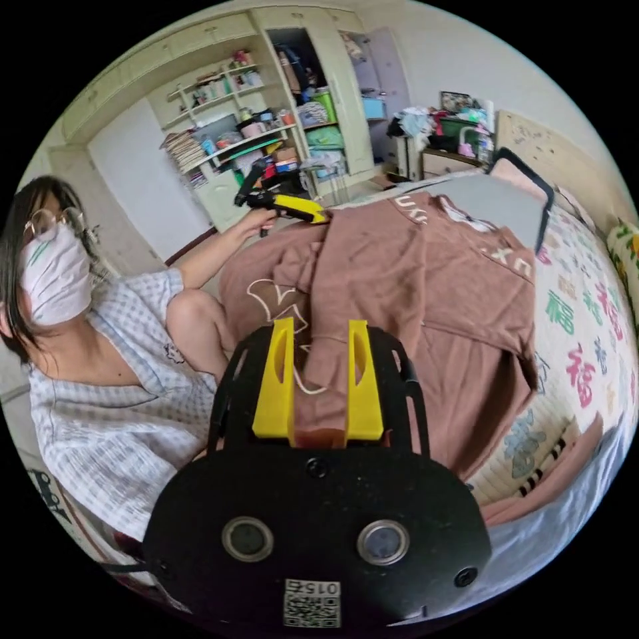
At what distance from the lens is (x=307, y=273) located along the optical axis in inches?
13.83

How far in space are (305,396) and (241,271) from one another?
0.339 m

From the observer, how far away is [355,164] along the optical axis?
1.847 meters

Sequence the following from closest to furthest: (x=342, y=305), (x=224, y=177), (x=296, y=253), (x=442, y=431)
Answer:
(x=442, y=431)
(x=342, y=305)
(x=296, y=253)
(x=224, y=177)

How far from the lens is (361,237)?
36.2 cm

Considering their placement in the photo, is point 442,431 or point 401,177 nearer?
point 442,431

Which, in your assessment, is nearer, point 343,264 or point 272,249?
point 343,264

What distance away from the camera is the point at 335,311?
28.3 centimetres

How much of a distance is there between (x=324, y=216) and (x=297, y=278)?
20.9 cm

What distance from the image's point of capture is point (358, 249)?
1.122 ft

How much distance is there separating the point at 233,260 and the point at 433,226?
0.516m

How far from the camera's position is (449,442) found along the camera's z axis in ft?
0.549

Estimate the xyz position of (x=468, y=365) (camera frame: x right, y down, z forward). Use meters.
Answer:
(0.195, 0.056, 0.200)

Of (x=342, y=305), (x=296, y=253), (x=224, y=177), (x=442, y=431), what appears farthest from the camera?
(x=224, y=177)

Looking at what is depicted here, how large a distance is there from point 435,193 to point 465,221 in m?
0.290

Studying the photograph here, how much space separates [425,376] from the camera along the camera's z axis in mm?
210

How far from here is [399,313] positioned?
252 mm

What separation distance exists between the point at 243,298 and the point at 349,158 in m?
2.453

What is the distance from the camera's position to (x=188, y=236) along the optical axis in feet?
6.904

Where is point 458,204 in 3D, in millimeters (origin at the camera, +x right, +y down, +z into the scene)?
(480, -412, 472)

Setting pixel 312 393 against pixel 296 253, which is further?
pixel 296 253

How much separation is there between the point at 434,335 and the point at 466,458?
0.168 m

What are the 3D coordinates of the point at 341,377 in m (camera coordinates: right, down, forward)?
(0.027, 0.068, 0.230)
